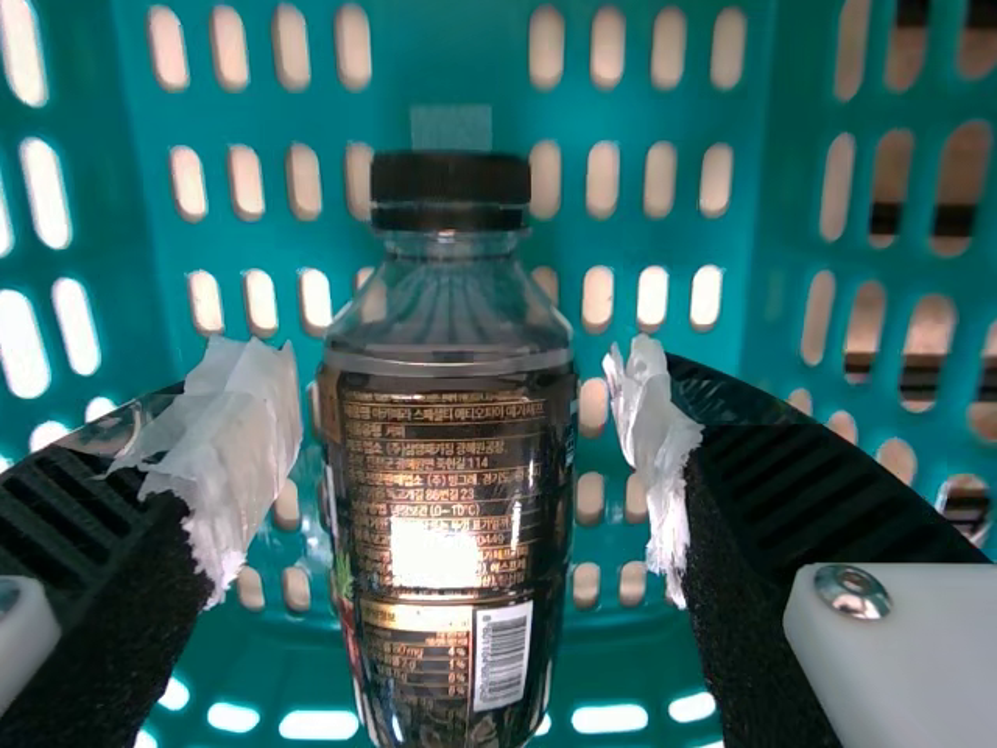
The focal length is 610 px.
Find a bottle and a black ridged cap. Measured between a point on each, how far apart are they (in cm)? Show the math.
Bottle: pixel (447, 382), depth ~ 13.1 cm
Black ridged cap: pixel (424, 190), depth ~ 13.7 cm
Offset in the image plane ~ 4.3 cm
Depth offset = 13.7 - 13.1 = 0.6 cm
Straight-line distance = sqrt(offset in the image plane**2 + depth offset**2) = sqrt(4.3**2 + 0.6**2) = 4.3 cm
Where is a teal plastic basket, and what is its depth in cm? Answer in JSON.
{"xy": [736, 94], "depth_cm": 17.9}
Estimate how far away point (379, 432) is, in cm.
13.4
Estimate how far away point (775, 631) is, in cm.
7.0
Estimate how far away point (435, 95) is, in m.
0.177
